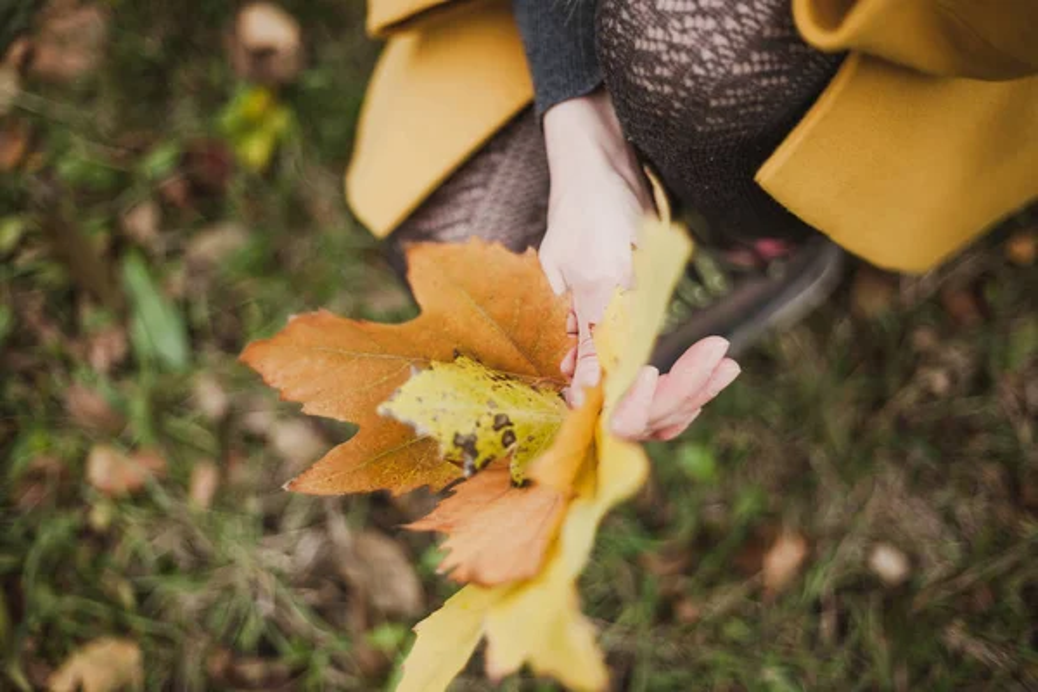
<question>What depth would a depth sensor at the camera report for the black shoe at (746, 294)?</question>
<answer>0.66 metres</answer>
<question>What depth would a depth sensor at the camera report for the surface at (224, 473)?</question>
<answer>0.68 metres</answer>
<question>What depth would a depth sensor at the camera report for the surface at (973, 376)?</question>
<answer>0.67 metres</answer>
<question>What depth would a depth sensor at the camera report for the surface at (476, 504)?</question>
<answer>0.34 metres</answer>
